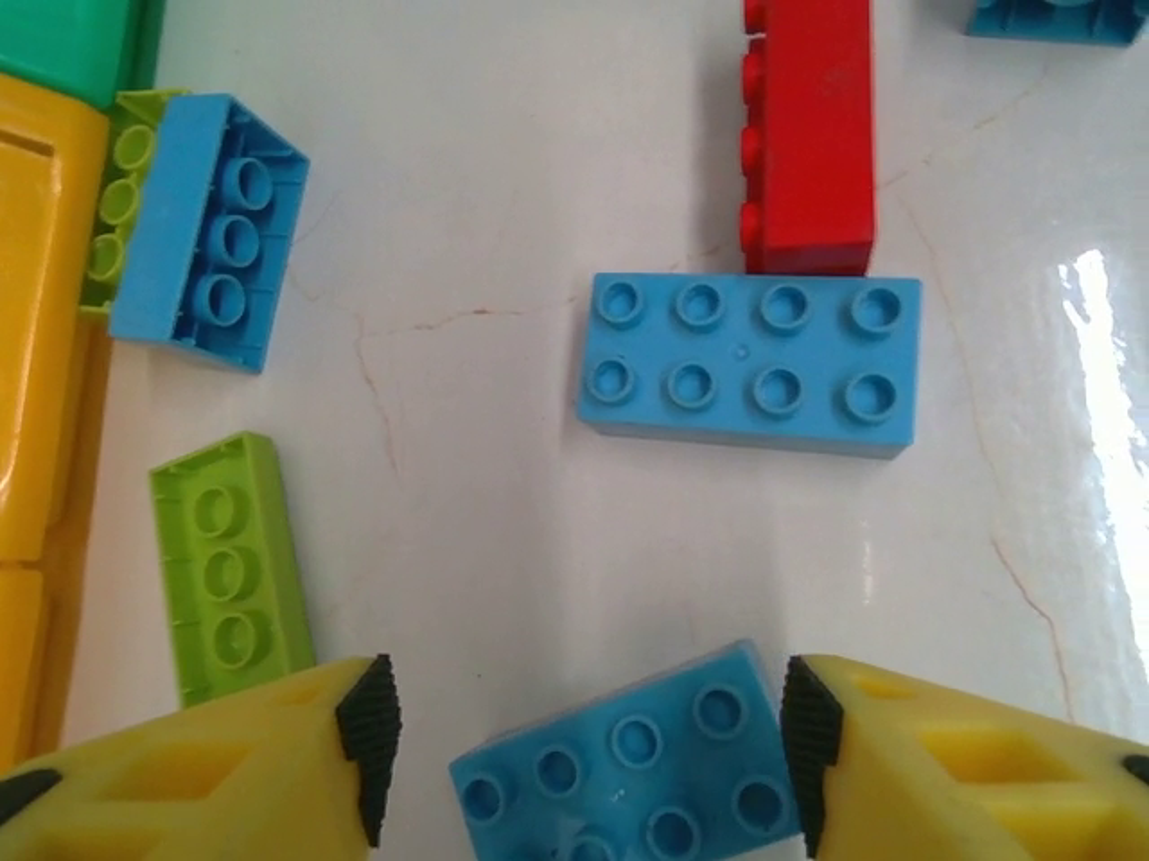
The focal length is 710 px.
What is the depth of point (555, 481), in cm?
16.2
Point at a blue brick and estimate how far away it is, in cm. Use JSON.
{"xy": [744, 359], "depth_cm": 13.5}
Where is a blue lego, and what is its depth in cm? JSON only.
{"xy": [209, 246], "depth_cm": 17.2}
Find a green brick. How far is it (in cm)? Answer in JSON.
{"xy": [237, 614], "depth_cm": 16.3}
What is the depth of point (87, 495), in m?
0.200
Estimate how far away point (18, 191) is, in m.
0.171
